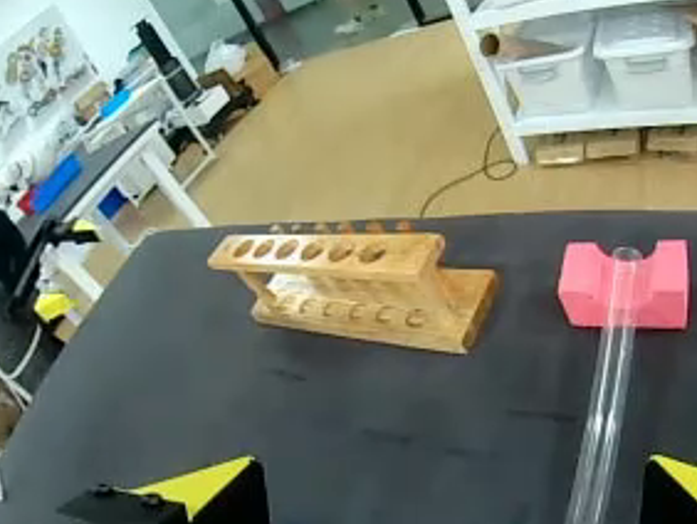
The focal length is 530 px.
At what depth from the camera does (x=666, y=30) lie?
1188 millimetres

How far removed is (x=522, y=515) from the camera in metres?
0.255

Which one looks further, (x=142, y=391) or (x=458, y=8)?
(x=458, y=8)

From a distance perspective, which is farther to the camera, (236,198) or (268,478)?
(236,198)

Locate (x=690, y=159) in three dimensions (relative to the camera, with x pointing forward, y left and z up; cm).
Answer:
(134.0, -103.4, 33.5)

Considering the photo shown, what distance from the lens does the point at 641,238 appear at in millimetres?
342

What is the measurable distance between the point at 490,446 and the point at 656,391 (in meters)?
0.106

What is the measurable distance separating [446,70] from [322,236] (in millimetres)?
2555

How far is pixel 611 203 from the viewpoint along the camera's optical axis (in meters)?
1.409

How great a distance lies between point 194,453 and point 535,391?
11.92 inches

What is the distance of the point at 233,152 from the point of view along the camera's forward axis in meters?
3.482

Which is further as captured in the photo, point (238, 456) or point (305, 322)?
point (305, 322)

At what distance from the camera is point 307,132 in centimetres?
298.6

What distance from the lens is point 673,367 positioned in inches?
10.35

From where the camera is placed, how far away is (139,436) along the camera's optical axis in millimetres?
497

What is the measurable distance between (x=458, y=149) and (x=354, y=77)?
1511 millimetres

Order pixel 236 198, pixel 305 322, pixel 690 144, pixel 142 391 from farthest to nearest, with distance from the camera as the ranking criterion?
pixel 236 198, pixel 690 144, pixel 142 391, pixel 305 322

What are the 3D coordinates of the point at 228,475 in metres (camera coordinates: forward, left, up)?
(0.096, 0.025, -0.041)

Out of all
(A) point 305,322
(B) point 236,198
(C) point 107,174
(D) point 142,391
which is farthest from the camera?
(B) point 236,198

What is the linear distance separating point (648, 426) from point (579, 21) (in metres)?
1.641

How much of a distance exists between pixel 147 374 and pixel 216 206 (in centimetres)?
248.8

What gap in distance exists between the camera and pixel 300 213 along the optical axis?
2335mm

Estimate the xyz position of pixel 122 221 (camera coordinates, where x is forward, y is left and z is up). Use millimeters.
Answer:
(3890, 1820, 327)
